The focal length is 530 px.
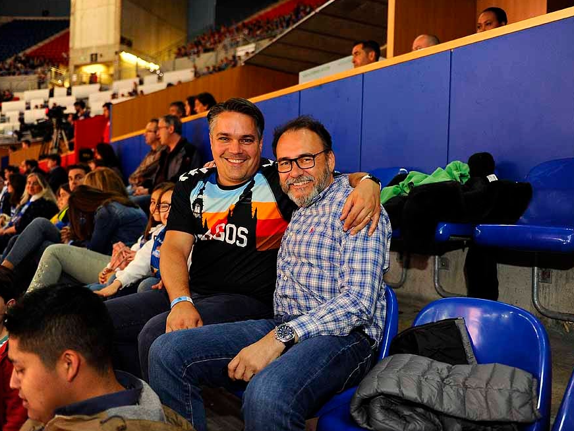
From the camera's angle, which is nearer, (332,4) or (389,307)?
(389,307)

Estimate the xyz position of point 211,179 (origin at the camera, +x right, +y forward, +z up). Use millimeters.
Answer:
(-260, 1837, 122)

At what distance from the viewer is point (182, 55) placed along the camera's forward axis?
18.4 m

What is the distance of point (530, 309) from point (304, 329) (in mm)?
1823

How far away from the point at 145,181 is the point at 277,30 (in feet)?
34.7

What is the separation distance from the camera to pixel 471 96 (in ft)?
9.22

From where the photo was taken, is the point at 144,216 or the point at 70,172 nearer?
the point at 144,216

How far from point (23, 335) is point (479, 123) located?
2434mm

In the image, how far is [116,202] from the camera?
3.27 m

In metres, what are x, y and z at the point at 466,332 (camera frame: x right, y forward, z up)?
(0.42, 1.22, -0.27)

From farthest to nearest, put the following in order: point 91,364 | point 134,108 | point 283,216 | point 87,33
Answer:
point 87,33 → point 134,108 → point 283,216 → point 91,364

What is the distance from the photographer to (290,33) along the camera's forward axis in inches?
238

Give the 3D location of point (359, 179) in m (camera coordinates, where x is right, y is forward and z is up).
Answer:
(0.22, 1.62, 0.11)

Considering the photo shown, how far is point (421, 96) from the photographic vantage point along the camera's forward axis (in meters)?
3.06

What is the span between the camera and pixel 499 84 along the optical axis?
8.77 ft

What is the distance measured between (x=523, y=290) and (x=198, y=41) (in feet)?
59.5

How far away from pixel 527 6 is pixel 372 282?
4240 millimetres

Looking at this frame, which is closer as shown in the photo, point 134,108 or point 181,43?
point 134,108

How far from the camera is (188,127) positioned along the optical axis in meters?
5.70

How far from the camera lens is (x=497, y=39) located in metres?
2.68

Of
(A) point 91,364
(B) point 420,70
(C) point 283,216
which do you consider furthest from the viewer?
(B) point 420,70

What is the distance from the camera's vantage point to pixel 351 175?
65.8 inches

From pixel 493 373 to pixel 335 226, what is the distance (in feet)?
1.80
